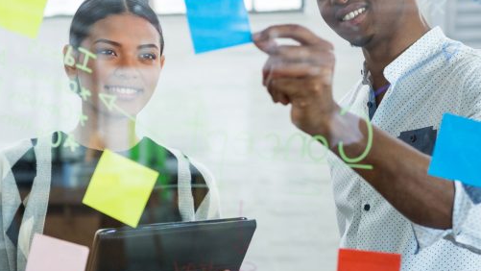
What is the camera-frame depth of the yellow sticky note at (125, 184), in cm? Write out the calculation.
Edges: (132, 160), (108, 216)
True size parallel to the image plane ≈ 10.5 cm
Size in the image = √((132 - 108)² + (216 - 160)²) = 61 px
Focal length ≈ 710 px
Depth = focal length × true size / size in the image = 710 × 10.5 / 61 = 122.2 cm
